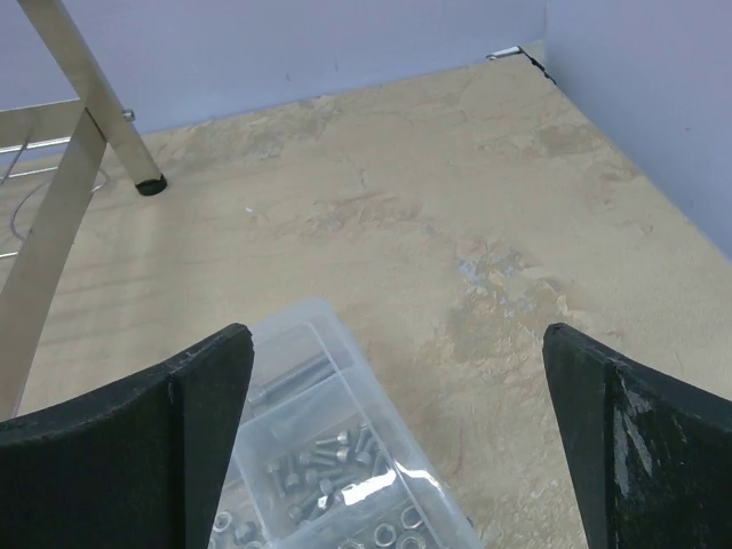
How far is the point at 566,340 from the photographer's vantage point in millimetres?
127

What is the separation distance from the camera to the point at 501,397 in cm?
25.2

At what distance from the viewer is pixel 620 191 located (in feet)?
1.131

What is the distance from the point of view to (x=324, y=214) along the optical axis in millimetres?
367

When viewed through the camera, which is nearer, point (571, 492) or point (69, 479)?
point (69, 479)

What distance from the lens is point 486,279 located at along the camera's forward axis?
0.306 meters

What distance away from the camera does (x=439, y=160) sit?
0.394 meters

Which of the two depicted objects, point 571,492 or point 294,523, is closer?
point 294,523

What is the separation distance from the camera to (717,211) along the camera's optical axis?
1.056 feet

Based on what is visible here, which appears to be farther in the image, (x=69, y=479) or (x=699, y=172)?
(x=699, y=172)

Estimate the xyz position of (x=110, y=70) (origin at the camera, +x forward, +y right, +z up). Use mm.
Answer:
(456, -225, 180)

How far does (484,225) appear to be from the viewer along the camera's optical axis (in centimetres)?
33.8

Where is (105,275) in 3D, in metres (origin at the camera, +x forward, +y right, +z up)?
(0.352, -0.177, -0.001)

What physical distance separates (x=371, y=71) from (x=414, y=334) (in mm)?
328

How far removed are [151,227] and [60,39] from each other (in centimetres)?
12.9

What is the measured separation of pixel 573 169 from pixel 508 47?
0.728 feet

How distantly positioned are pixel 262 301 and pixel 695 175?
0.313 meters
